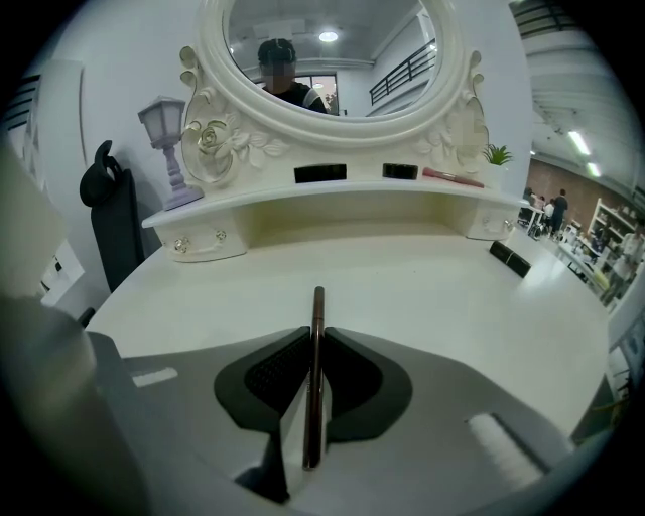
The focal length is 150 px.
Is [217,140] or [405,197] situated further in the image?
[405,197]

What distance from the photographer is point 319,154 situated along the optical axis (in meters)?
0.240

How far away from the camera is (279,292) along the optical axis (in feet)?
0.499

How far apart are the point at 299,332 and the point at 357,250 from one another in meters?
0.139

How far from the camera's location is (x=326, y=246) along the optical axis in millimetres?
221

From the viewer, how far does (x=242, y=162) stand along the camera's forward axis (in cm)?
23.7

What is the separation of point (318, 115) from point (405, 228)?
0.242 metres

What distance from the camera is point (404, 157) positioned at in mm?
237

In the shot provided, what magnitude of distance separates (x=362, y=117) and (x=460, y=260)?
266 millimetres

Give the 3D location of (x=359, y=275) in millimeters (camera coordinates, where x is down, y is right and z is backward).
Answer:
(24, 43, -165)

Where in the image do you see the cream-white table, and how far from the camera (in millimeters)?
[424,301], 126 millimeters

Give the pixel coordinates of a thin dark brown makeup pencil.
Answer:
(314, 379)

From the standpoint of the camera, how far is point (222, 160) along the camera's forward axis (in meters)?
0.228

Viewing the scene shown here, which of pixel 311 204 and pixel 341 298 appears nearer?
pixel 341 298

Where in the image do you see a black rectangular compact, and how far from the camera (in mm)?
[320, 172], 167 mm

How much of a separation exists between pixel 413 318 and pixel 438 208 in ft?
0.921

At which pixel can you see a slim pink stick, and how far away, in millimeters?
(455,179), 184 millimeters

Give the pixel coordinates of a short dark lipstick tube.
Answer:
[508, 259]

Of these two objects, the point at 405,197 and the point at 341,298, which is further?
the point at 405,197

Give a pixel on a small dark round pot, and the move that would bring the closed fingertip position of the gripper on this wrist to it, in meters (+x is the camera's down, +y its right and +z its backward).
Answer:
[400, 170], offset (-0.163, 0.112, -0.066)

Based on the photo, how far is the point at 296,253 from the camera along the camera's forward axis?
0.211 metres

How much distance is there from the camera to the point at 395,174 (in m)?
0.177

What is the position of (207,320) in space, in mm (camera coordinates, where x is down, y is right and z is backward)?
(66, -112, -124)
